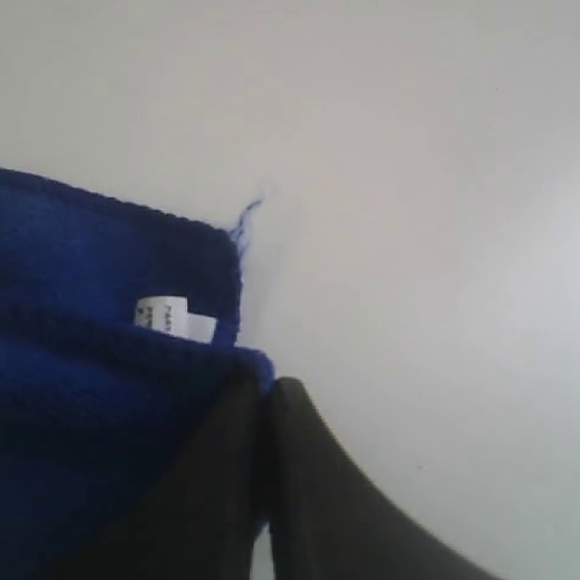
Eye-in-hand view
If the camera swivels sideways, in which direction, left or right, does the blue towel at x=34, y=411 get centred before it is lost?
left
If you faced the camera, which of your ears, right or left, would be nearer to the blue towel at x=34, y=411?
right
